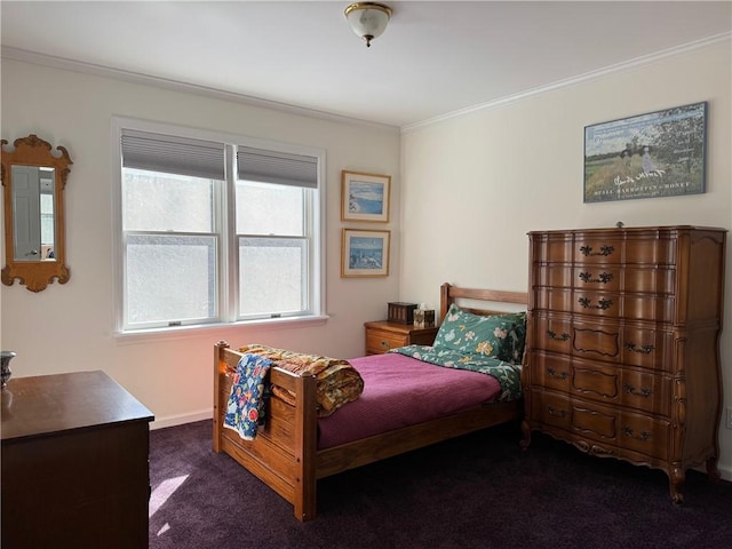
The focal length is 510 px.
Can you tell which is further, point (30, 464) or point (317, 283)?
point (317, 283)

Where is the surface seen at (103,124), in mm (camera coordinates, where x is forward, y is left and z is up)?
(3525, 1801, 1032)

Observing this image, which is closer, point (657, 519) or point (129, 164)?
point (657, 519)

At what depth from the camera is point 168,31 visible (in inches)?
113

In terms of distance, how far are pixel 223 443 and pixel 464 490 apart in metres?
1.54

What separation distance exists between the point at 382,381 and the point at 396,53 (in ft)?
6.69

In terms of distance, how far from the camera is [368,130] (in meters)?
4.88

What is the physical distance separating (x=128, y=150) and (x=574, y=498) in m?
3.59

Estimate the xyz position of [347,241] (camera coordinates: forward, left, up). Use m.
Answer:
(4.77, 0.18, 0.30)

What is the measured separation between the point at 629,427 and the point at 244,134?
3409 mm

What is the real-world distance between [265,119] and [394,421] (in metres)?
2.71

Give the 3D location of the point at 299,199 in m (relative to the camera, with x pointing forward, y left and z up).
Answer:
(4.61, 0.60, 0.67)

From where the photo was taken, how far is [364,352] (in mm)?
4965

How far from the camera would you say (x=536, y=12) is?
2635 mm

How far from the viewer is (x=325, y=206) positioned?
15.2 ft

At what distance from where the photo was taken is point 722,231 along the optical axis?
290 cm

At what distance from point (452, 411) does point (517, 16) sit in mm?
2253

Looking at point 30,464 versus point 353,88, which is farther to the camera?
point 353,88

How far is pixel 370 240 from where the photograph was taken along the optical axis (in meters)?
4.93

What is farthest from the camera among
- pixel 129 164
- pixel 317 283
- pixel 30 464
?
pixel 317 283

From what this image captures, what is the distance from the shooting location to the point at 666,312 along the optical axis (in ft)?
9.05

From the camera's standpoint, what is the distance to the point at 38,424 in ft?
5.26

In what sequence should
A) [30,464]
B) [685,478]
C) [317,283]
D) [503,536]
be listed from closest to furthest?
[30,464] < [503,536] < [685,478] < [317,283]
